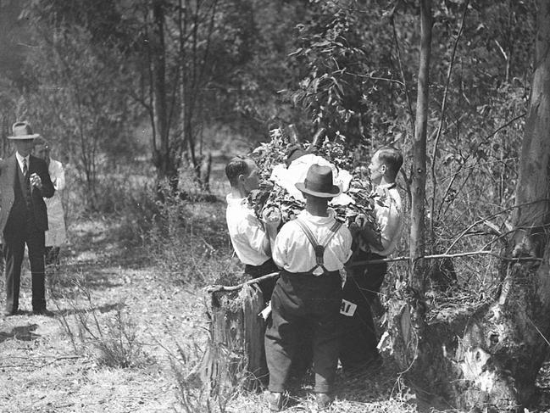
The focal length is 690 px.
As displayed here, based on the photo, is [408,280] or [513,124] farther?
[513,124]

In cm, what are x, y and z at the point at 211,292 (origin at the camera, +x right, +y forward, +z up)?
(-46, 497, -62)

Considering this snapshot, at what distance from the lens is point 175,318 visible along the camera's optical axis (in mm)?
7575

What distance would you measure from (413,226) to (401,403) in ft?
3.92

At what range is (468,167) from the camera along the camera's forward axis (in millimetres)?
6206

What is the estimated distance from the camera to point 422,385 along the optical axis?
470cm

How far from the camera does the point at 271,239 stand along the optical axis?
4852 millimetres

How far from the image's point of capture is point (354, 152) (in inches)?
297

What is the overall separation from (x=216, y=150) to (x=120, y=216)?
9389mm

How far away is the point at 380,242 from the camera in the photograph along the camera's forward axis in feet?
16.1

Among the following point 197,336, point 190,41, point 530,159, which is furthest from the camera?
point 190,41

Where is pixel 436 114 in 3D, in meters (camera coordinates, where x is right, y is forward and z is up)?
(1.91, 8.22, 1.10)

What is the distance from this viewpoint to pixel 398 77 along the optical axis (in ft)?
24.0

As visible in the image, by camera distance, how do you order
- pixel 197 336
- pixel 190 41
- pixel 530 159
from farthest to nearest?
1. pixel 190 41
2. pixel 197 336
3. pixel 530 159

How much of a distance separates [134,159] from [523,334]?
38.3 ft

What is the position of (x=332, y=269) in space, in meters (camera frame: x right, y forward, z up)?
(0.37, 4.49, -0.41)

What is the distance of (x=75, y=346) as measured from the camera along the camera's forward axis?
6232mm

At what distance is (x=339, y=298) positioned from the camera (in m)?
4.65

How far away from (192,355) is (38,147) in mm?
5430

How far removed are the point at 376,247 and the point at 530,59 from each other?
4883mm

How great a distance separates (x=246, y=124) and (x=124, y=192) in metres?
3.16

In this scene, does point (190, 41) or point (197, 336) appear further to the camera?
point (190, 41)

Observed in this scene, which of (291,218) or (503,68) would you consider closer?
(291,218)
